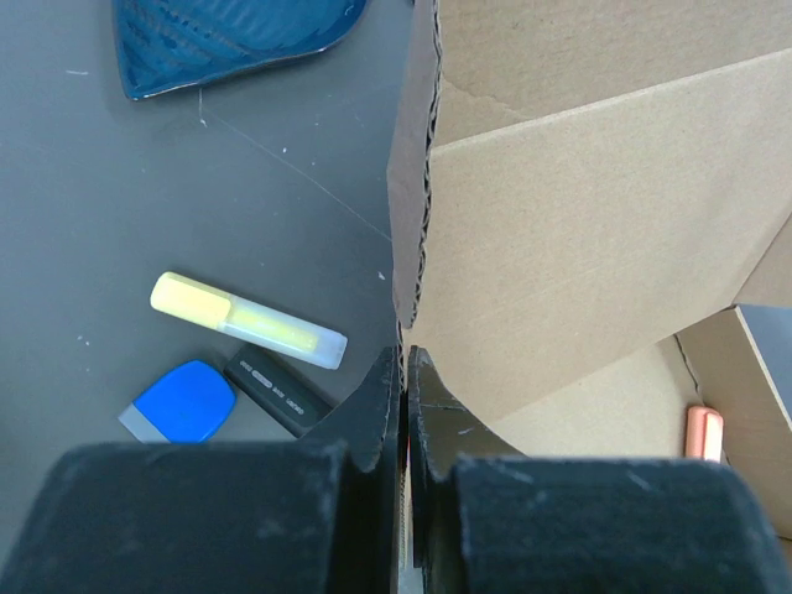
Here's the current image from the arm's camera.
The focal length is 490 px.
- what is distance between the marker located at (182, 297) and the paper box located at (592, 191)
Measure in cm. Answer in a sentence.
- I get 22.5 cm.
- Not the length, the width: how wide is the marker located at (182, 297)? Measure in cm. Tell me briefly.
- Best guess: 2.2 cm.
- Tell me how long the marker located at (182, 297) is, end to end. Measure in cm. Answer in a sentence.
- It comes to about 11.7 cm.
- Compare the marker located at (182, 297) with the paper box located at (592, 191): which one is closer to the camera? Answer in a sentence.
- The paper box is closer to the camera.
